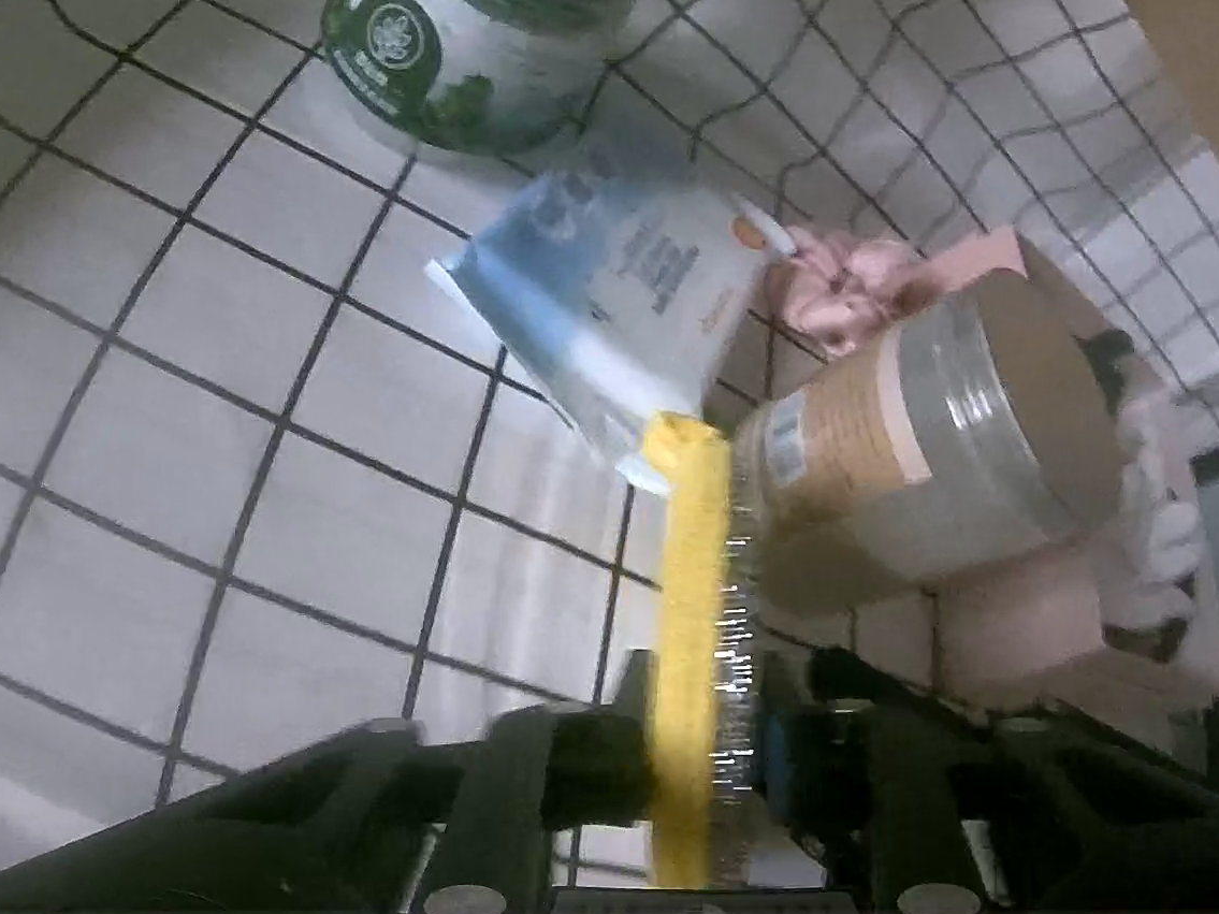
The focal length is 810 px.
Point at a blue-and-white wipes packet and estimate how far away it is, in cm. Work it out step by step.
Position in the image: (618, 274)
Edge pixels: (536, 178), (717, 368)
Size in the image = √((717 - 536)² + (368 - 178)²) = 262 px
True size ≈ 7.9 cm
Depth = focal length × true size / size in the image = 810 × 7.9 / 262 = 24.4 cm
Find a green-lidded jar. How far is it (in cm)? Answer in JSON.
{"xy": [480, 17], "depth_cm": 16.9}
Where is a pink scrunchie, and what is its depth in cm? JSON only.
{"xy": [838, 289], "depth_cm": 29.2}
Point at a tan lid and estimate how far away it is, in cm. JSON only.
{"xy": [1053, 391], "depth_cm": 19.5}
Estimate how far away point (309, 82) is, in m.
0.196
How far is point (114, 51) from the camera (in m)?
0.153
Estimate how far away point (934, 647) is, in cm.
29.5
